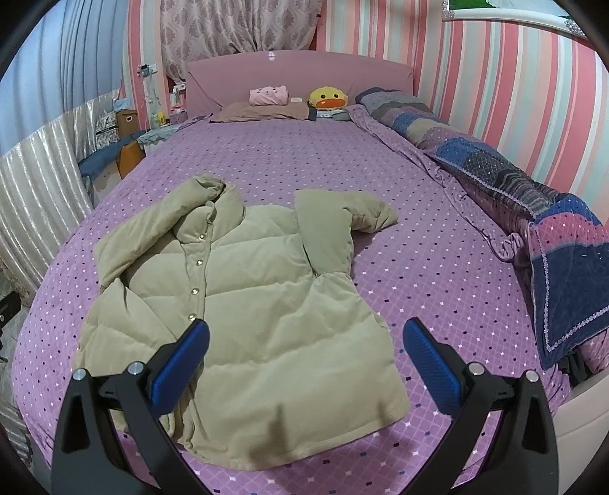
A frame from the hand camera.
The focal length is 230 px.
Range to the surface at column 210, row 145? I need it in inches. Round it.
Looks like 40 in.
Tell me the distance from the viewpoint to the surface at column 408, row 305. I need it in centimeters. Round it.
It's roughly 41 cm from the lens.
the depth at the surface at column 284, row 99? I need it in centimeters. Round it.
148 cm, roughly.
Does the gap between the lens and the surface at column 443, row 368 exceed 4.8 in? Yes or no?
no
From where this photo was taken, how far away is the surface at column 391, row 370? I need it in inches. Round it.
The surface at column 391, row 370 sits about 10 in away.
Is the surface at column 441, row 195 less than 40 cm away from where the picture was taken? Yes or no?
no
